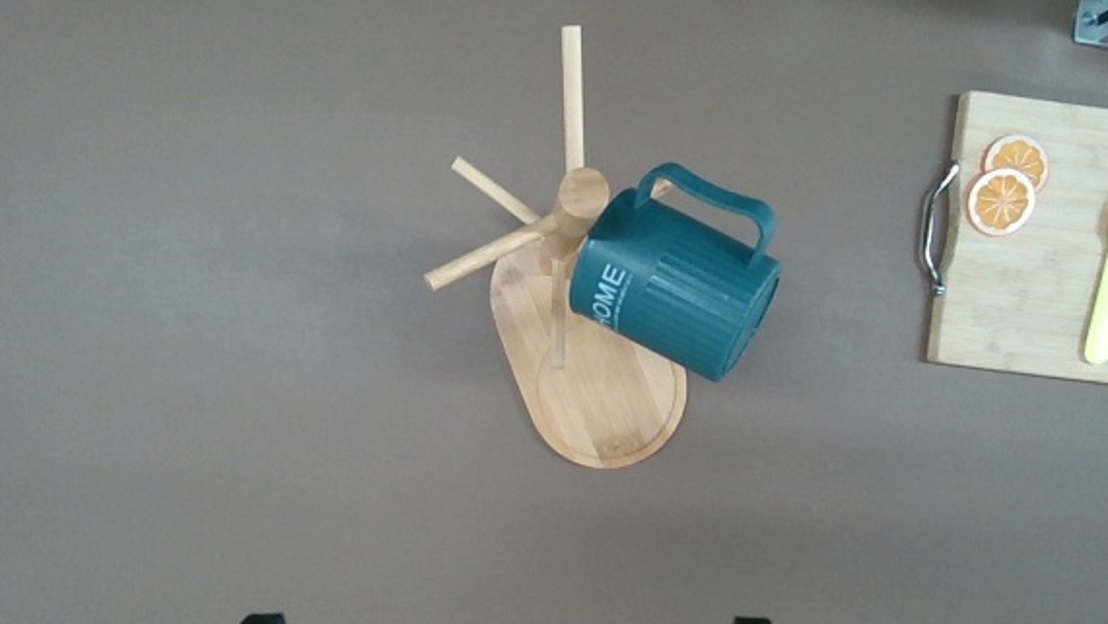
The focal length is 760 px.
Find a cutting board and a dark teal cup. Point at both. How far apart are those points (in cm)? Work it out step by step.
Cutting board: at (1013, 306), depth ≈ 65.9 cm
Dark teal cup: at (663, 280), depth ≈ 40.2 cm
Offset across the image ≈ 34.6 cm
Depth offset = 65.9 − 40.2 = 25.7 cm
Distance = √(offset across the image² + depth offset²) = √(34.6² + 25.7²) = 43.1 cm
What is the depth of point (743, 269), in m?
0.40
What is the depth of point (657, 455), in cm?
65.9
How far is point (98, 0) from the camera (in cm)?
61.3
